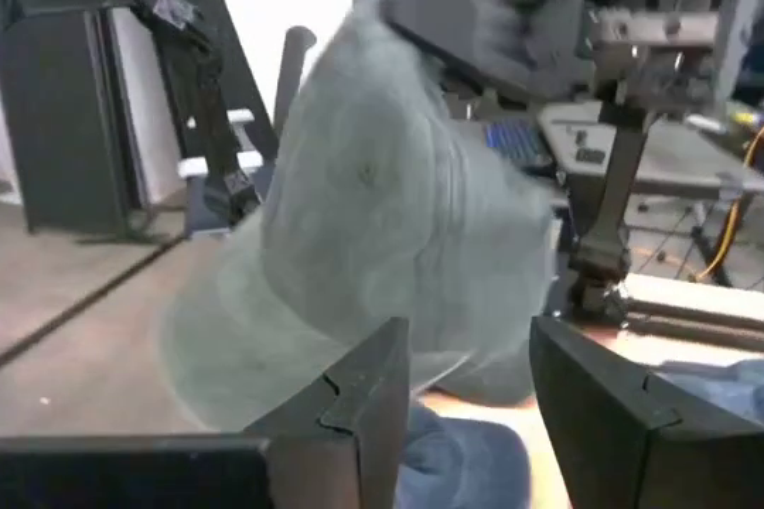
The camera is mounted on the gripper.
### compared to the cloth @ (398, 231), is the hat @ (463, 468) closer to or farther from the camera? Format: JSON
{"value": "farther"}

### With the cloth @ (398, 231) as the reference, is the hat @ (463, 468) down or up on screen? Format: JSON
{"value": "down"}

### Should the gripper move to the right or to the left in order to pull away from the cloth @ (398, 231)? Format: JSON
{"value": "right"}

